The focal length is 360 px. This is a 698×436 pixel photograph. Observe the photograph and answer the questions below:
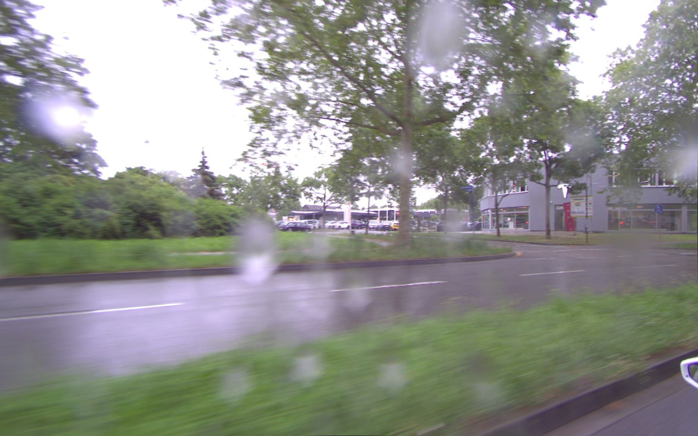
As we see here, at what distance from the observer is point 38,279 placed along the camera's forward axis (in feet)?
24.5

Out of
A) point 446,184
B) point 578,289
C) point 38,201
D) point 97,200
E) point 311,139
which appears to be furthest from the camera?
point 446,184

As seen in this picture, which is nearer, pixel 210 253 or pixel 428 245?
pixel 210 253

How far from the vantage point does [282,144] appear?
1763 centimetres

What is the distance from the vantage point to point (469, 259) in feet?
39.1

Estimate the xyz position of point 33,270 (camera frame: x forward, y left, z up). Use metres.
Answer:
(7.39, 6.56, -0.99)

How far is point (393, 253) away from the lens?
12.0 m

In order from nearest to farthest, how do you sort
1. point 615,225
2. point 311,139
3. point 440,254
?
point 440,254
point 311,139
point 615,225

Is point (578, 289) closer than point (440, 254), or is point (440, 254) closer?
point (578, 289)

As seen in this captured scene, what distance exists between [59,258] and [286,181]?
151ft

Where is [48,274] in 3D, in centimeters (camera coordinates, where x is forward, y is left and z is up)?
(731, 619, -105)

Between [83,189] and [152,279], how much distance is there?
15.5 m

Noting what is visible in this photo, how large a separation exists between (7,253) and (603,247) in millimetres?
21960

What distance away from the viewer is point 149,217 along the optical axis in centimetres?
2137

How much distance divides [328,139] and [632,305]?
16632 millimetres

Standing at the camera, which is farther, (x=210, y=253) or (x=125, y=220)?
(x=125, y=220)

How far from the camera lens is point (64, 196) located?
745 inches

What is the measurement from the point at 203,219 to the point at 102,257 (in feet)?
55.7

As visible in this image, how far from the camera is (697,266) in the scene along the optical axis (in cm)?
767

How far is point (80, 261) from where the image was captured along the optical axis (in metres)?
7.89

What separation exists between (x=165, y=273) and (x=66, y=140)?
21.5 feet

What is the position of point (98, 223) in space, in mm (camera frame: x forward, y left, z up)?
(19003, 13434, -150)

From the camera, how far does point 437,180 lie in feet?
137
